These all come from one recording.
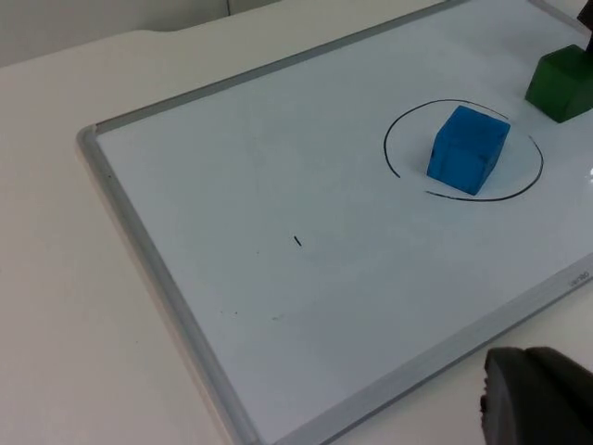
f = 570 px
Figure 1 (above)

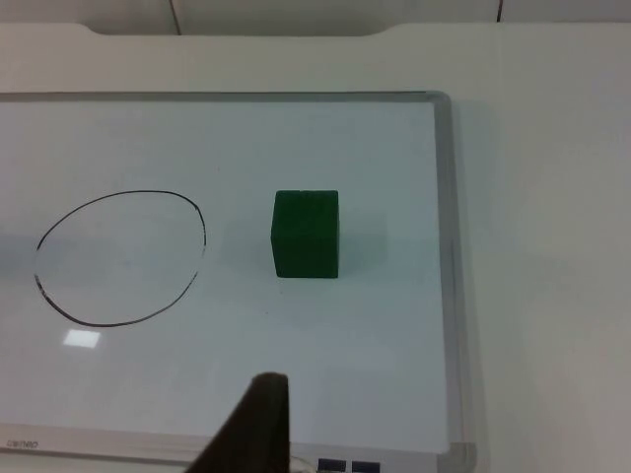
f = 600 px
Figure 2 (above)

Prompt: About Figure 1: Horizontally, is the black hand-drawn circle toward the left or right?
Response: right

